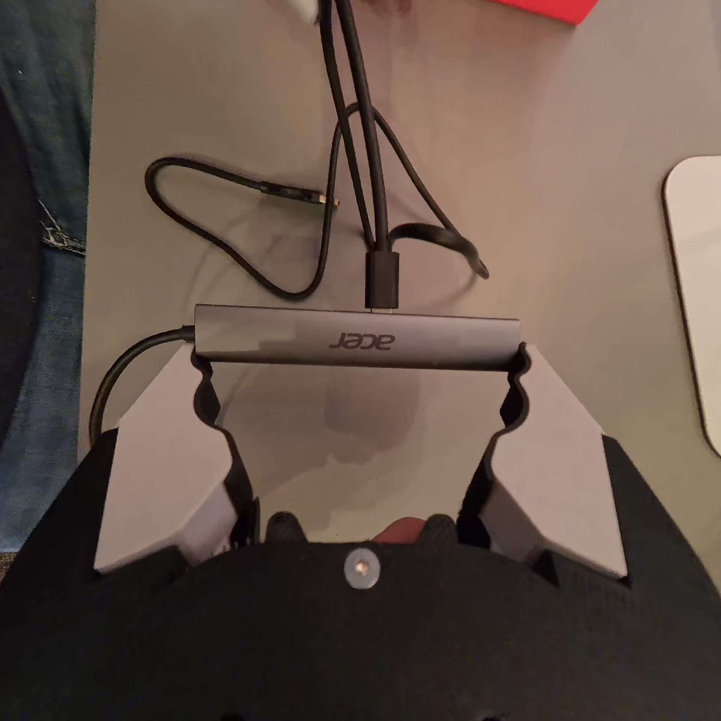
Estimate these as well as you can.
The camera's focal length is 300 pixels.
depth of the point at <131, 565>
Report lengths in inches. Roughly is fine.
Looks like 2 inches.
Tell me if the point at <101, 594> is nearer to the camera than 1 inch. Reply YES or NO.
NO
Estimate how far from the lens the point at <486, 107> is. Report lengths in inches. Roughly is fine.
9 inches from the camera.
Give me the depth of the point at <641, 425>. Report lengths in inches. Roughly is fine.
The camera is 8 inches from the point at <641, 425>.
